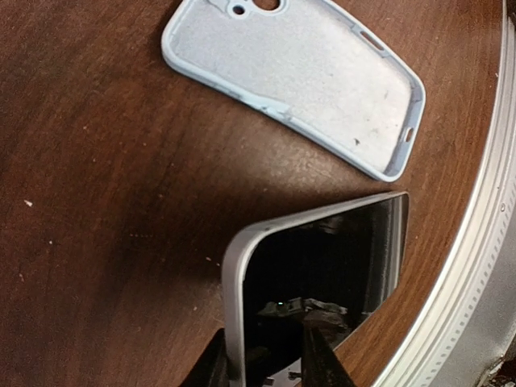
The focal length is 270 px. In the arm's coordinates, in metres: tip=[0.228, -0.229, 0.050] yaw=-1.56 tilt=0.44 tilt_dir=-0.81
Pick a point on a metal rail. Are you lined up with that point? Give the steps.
Metal rail: at (476, 265)
Where the gripper would land: (268, 342)
Gap right in the image ≈ 0.262 m
Gap up in the image ≈ -0.036 m, after correcting for the viewing angle (in raw pixels, the point is above the landing spot)
Image right, in the arm's axes = (cos(yaw), sin(yaw)) = (cos(-1.56), sin(-1.56)) = (0.011, -1.000)
Image up, in the arm's axes = (-sin(yaw), cos(yaw)) = (1.000, 0.011)
Move = gap right × image right + gap up × image up = 0.262 × (0.011, -1.000) + (-0.036) × (1.000, 0.011) = (-0.033, -0.262) m
Target = tip + move = (0.228, -0.229) + (-0.033, -0.262) = (0.195, -0.491) m
Length of the move = √((-0.033)² + (-0.262)²) = 0.264 m
Lined up (within 0.02 m)? 0.264 ≥ 0.02, so no
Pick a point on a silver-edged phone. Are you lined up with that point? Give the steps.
Silver-edged phone: at (323, 259)
Where the gripper would land: (268, 342)
Gap right in the image ≈ 0.019 m
Gap up in the image ≈ 0.032 m
Image right, in the arm's axes = (cos(yaw), sin(yaw)) = (cos(-1.56), sin(-1.56)) = (0.011, -1.000)
Image up, in the arm's axes = (-sin(yaw), cos(yaw)) = (1.000, 0.011)
Move = gap right × image right + gap up × image up = 0.019 × (0.011, -1.000) + 0.032 × (1.000, 0.011) = (0.032, -0.019) m
Target = tip + move = (0.228, -0.229) + (0.032, -0.019) = (0.260, -0.248) m
Length of the move = √(0.032² + (-0.019)²) = 0.037 m
Lined up (within 0.02 m)? 0.037 ≥ 0.02, so no
